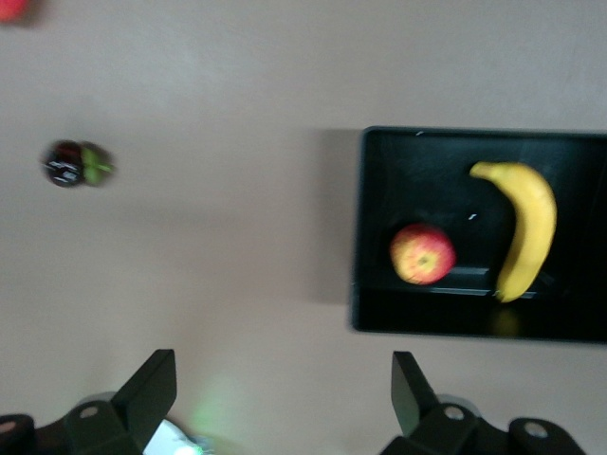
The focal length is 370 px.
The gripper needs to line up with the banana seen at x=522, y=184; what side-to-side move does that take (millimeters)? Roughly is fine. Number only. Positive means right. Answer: +268
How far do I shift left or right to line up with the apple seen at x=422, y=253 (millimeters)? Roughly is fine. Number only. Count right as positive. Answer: +149
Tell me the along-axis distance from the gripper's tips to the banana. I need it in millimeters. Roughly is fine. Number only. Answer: 282
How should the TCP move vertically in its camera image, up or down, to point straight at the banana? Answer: up
